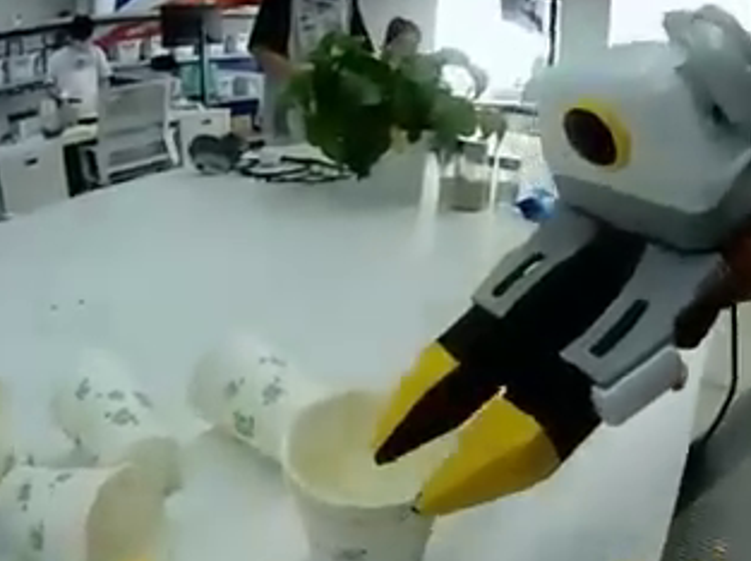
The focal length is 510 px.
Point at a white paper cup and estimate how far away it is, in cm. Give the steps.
Pixel: (250, 391)
Endpoints: (226, 431), (277, 355)
Apparent span = sqrt((277 - 226)^2 + (431 - 355)^2) = 92 px
Actual span: about 5.8 cm
Distance = focal length * actual span / apparent span = 510 * 5.8 / 92 = 32.2 cm
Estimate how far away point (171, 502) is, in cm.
28.0
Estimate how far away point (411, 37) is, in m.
2.180
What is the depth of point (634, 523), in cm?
27.7
